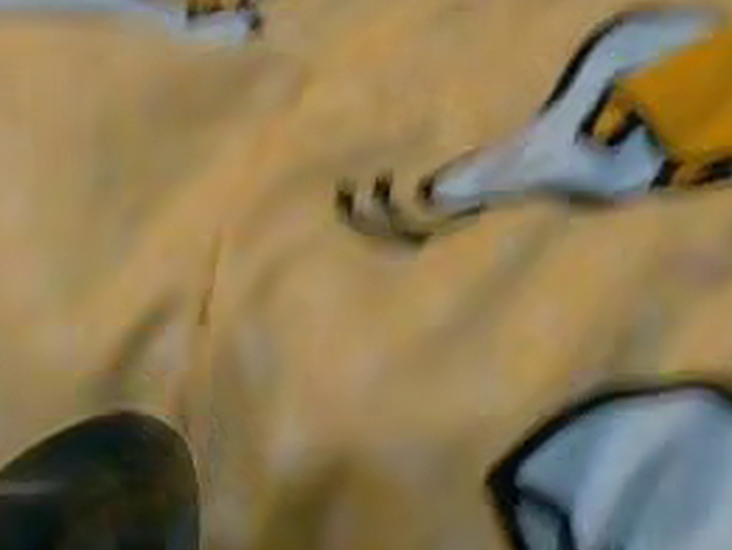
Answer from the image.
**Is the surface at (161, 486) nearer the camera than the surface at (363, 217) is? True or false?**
true

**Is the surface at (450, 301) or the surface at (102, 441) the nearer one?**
the surface at (102, 441)

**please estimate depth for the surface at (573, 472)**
28.6 cm

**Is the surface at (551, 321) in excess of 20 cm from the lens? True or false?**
true

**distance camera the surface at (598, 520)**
28.2 cm

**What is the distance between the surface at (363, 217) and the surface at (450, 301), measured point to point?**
4.7 cm

